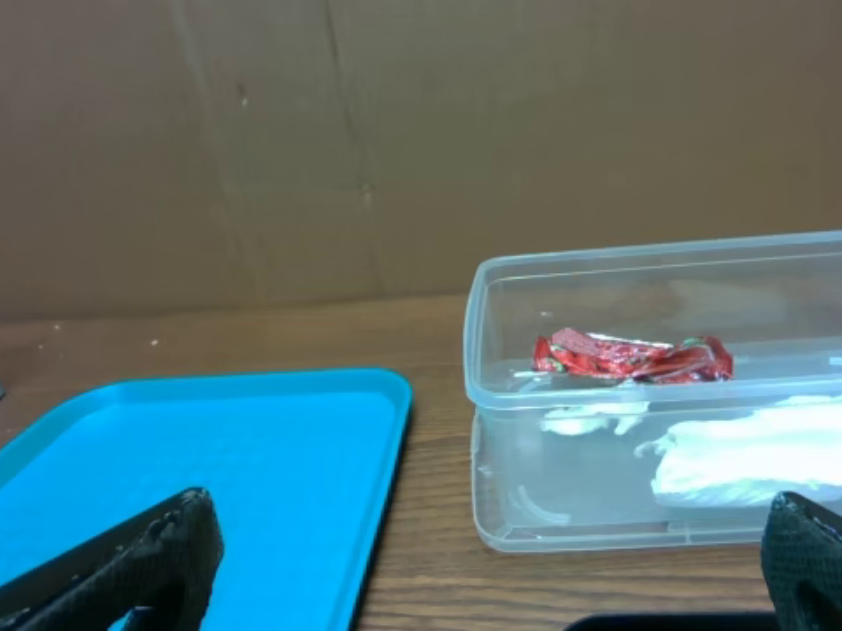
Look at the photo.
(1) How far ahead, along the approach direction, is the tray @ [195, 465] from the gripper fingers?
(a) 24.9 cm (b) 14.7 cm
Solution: a
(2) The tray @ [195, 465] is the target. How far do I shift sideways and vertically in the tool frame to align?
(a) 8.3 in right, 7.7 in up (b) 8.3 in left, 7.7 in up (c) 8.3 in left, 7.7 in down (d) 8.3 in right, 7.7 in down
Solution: c
